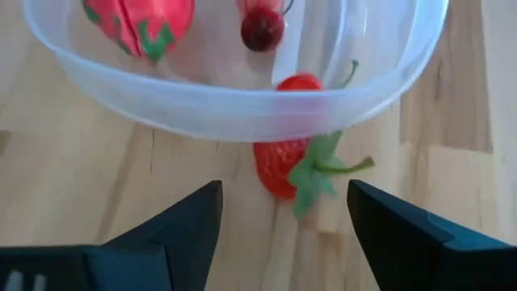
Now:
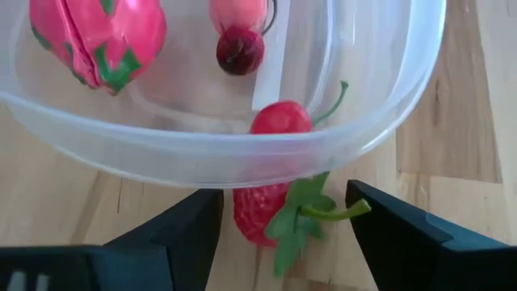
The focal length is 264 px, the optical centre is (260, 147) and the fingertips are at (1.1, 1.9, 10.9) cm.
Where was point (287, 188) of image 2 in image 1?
[305, 145]
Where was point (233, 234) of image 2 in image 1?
[254, 187]
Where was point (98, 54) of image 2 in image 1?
[141, 27]
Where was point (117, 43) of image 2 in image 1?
[156, 18]
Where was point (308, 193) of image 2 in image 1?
[322, 151]
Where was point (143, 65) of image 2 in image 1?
[176, 39]
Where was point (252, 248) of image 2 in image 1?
[270, 201]
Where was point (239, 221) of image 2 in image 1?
[262, 174]
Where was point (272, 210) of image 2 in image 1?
[292, 163]
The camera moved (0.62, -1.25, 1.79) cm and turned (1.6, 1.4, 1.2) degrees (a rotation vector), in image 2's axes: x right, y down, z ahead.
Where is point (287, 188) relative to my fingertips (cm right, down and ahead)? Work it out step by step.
In image 1: (305, 145)
Lens distortion: small
With the camera's turn undone = (305, 145) rotated by (-1.6, -1.4, -1.2) degrees = (298, 151)
Parallax in y = 151 - 188 = -37 px
Pixels from centre = 151 - 147 = 4 px
Depth = (focal length · move down - pixels from centre · move ahead) / parallax = (264 · (-1.25) - 4 · 1.79) / (-37) = (-330 - 7.16) / (-37) = -337.16 / (-37) = 9.1 cm
Right of the camera = (x - centre x) · depth / focal length = (287 - 260) · 9.1 / 264 = 0.9 cm
Down from the camera = (y - centre y) · depth / focal length = (188 - 147) · 9.1 / 264 = 1.4 cm
From the fingertips = (right, down, depth) - fingertips = (0.9, 1.4, 9.1) - (1.1, 1.9, 10.9) = (-0.2, -0.5, -1.8) cm
Would the fingertips close on that exact spot? maybe
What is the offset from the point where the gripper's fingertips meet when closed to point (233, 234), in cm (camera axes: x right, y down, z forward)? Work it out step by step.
In image 1: (254, 187)
Lens distortion: small
With the camera's turn undone = (254, 187) rotated by (-1.6, -1.4, -1.2) degrees = (248, 195)
Parallax in y = 195 - 234 = -39 px
Pixels from centre = 195 - 147 = 48 px
Depth = (focal length · move down - pixels from centre · move ahead) / parallax = (264 · (-1.25) - 48 · 1.79) / (-39) = (-330 - 85.92) / (-39) = -415.92 / (-39) = 10.7 cm
Right of the camera = (x - centre x) · depth / focal length = (233 - 260) · 10.7 / 264 = -1.1 cm
Down from the camera = (y - centre y) · depth / focal length = (234 - 147) · 10.7 / 264 = 3.5 cm
From the fingertips = (right, down, depth) - fingertips = (-1.1, 3.5, 10.7) - (1.1, 1.9, 10.9) = (-2.2, 1.6, -0.2) cm
Would the fingertips close on that exact spot? maybe
